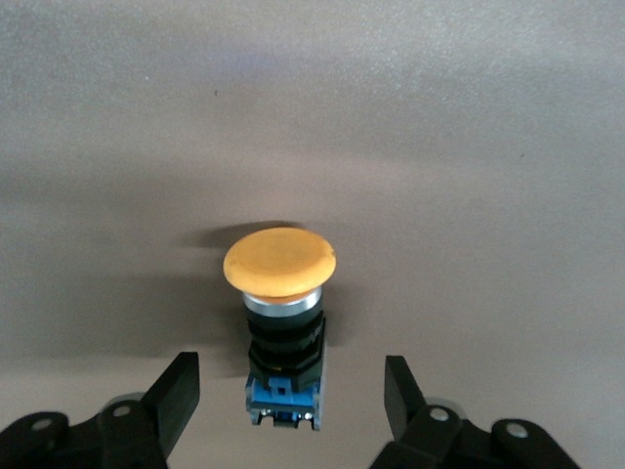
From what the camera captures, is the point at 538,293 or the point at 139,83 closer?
the point at 139,83

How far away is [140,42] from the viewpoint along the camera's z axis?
0.119 metres

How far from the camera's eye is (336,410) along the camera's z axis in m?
0.207

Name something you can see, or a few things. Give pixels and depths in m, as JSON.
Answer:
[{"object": "button", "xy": [281, 322], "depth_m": 0.132}]

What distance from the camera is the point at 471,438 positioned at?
10.5 centimetres

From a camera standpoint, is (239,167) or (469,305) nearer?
(239,167)

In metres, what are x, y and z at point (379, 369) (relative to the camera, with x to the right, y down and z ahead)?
(0.033, 0.068, 0.197)

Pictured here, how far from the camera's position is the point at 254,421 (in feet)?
0.516

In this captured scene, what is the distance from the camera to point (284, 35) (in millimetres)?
124

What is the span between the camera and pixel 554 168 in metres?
0.160

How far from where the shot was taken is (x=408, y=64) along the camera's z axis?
13.4 cm

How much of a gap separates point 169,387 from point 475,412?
18.2 cm

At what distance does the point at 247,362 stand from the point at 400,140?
4.86 inches

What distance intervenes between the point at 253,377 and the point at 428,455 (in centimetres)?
8.0

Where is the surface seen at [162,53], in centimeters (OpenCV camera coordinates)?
(-5.0, -6.0, 12.2)

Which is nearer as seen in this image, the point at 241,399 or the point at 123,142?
the point at 123,142

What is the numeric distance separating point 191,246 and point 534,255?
0.156 meters

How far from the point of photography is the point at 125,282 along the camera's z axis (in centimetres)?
15.5
